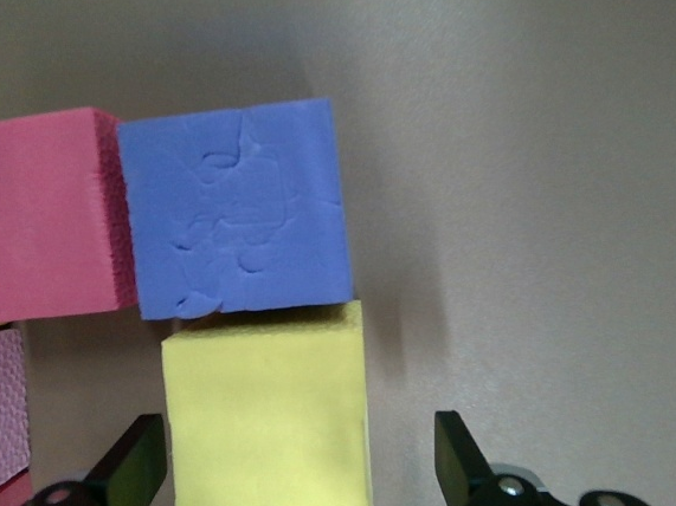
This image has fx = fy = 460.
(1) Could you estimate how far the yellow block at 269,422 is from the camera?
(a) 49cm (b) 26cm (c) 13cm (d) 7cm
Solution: c
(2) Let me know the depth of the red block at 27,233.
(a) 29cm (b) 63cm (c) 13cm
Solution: c
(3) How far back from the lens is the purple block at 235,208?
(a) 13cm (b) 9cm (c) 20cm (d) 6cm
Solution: a
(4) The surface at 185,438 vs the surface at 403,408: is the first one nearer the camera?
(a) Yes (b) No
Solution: a
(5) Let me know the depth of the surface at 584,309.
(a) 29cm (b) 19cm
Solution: b
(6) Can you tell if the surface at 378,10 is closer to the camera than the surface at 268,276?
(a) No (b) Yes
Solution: a
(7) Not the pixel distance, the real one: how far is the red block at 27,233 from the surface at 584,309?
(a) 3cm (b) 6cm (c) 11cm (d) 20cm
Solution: d
